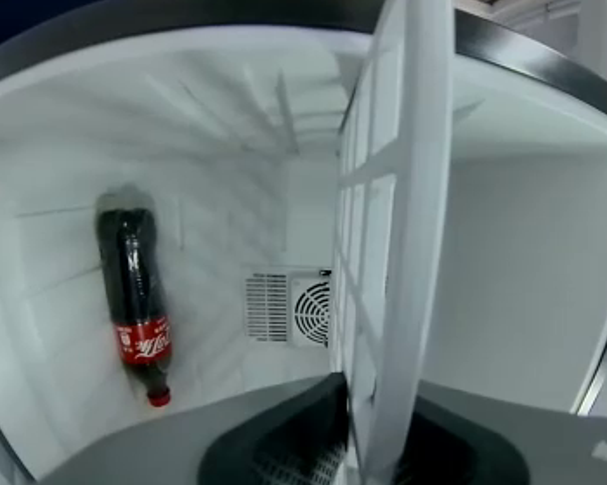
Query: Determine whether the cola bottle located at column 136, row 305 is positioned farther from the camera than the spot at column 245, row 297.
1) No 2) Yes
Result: 1
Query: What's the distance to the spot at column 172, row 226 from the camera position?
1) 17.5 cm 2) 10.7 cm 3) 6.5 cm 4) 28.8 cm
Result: 4
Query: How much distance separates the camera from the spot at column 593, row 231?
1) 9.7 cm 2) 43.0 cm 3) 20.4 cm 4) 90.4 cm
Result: 1
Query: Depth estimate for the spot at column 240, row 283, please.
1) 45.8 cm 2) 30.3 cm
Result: 2
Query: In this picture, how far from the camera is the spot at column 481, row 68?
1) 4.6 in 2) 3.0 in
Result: 2
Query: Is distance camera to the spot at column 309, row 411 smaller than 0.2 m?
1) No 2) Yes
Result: 2
